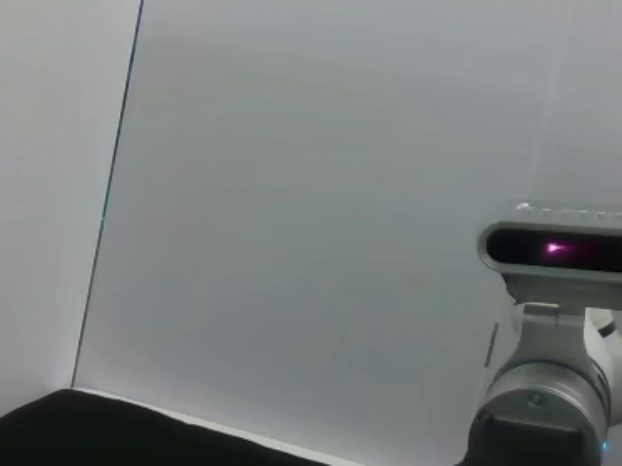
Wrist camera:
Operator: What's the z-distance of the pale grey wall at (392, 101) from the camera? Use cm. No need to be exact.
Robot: 91 cm
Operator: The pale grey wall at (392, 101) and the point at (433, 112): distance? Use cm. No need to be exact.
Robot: 4 cm
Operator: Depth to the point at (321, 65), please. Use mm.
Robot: 913 mm
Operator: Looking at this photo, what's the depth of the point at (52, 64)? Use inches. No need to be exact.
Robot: 31 in
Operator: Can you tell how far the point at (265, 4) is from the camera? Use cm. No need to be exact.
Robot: 91 cm
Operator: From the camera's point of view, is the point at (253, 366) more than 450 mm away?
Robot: yes
